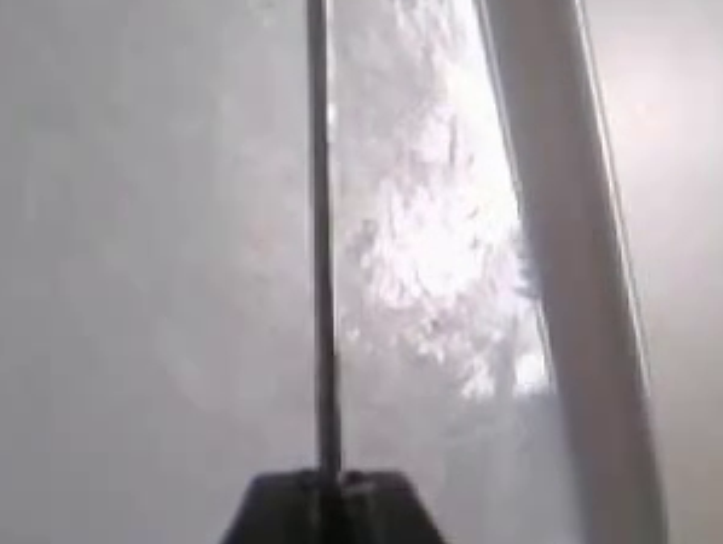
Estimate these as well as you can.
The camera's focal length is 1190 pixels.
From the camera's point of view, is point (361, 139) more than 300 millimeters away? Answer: no
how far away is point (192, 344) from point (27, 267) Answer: 28 millimeters
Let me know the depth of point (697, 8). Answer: 288 millimeters
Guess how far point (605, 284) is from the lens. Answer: 241 millimeters
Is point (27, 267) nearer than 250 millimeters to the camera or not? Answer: yes
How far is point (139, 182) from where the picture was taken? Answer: 160 millimeters
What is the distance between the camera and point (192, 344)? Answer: 166 millimeters
